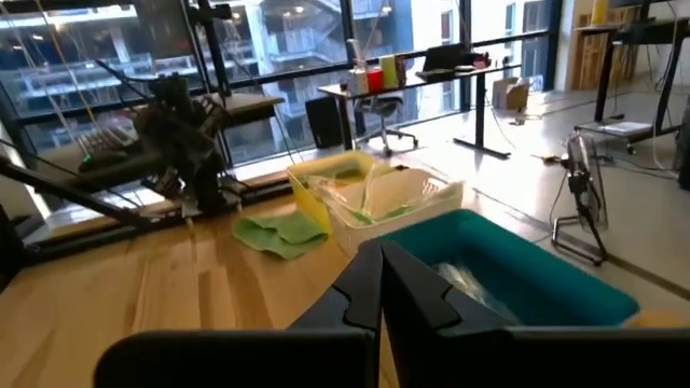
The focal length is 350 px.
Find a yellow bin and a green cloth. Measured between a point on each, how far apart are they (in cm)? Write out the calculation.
Yellow bin: pixel (353, 161), depth ≈ 87.8 cm
Green cloth: pixel (286, 235), depth ≈ 63.5 cm
Difference across the image ≈ 20.0 cm
Depth difference = 87.8 - 63.5 = 24.3 cm
Distance = √(difference across the image² + depth difference²) = √(20.0² + 24.3²) = 31.5 cm
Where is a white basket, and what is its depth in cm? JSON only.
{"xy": [411, 182], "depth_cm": 64.1}
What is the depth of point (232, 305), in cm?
49.0
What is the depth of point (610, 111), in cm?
356.8
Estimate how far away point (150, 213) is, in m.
0.753
